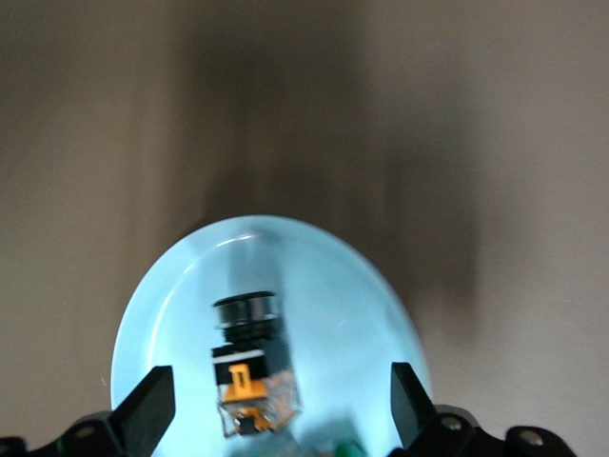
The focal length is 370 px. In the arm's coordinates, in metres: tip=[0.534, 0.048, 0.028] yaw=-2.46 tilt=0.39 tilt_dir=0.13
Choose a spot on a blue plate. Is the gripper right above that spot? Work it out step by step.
Blue plate: at (347, 323)
Where the gripper would land: (313, 354)
Offset right in the picture ≈ 0.020 m
Offset up in the picture ≈ 0.017 m
Picture right, in the arm's axes = (cos(yaw), sin(yaw)) = (cos(-2.46), sin(-2.46)) = (-0.777, -0.630)
Picture up, in the arm's axes = (-sin(yaw), cos(yaw)) = (0.630, -0.777)
Move = offset right · picture right + offset up · picture up = 0.020 · (-0.777, -0.630) + 0.017 · (0.630, -0.777) = (-0.005, -0.026) m
Target = tip + move = (0.534, 0.048) + (-0.005, -0.026) = (0.529, 0.022) m
Distance to move = √((-0.005)² + (-0.026)²) = 0.026 m
Lined up (within 0.02 m)? 0.026 ≥ 0.02, so no
